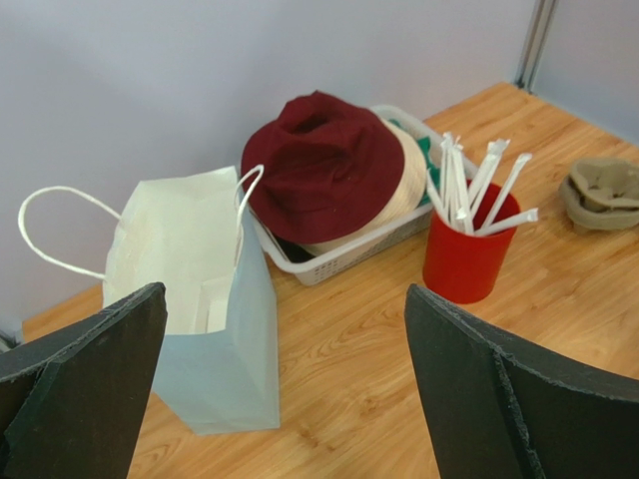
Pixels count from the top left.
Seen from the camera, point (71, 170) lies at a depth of 23.1 inches.
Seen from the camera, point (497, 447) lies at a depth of 3.4 inches.
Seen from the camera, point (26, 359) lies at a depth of 3.1 inches.
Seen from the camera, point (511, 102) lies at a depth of 37.7 inches.
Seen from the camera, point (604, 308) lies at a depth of 24.7 inches.
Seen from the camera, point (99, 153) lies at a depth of 23.4 inches.
